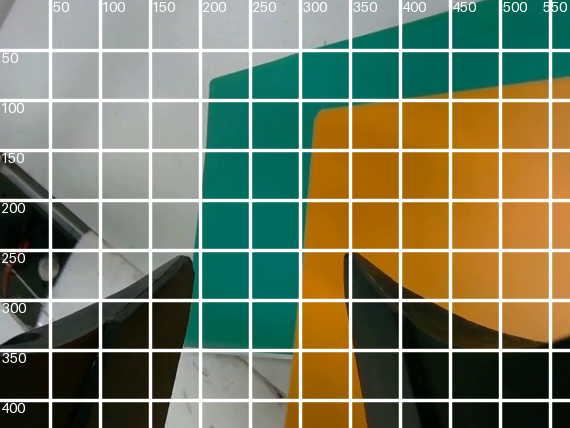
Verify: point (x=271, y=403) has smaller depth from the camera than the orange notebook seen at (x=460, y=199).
no
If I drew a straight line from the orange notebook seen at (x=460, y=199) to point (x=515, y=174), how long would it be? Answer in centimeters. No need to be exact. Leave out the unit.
3
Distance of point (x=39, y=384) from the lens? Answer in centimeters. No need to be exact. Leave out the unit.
6
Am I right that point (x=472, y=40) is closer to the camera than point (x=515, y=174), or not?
no
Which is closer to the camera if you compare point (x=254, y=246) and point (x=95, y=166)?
point (x=254, y=246)
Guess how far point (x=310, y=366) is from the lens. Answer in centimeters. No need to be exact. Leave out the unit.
25
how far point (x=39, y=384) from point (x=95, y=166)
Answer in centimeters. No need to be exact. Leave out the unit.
41
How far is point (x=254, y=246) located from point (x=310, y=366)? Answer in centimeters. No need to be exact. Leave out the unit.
10
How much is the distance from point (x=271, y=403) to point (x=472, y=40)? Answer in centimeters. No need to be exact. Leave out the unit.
29
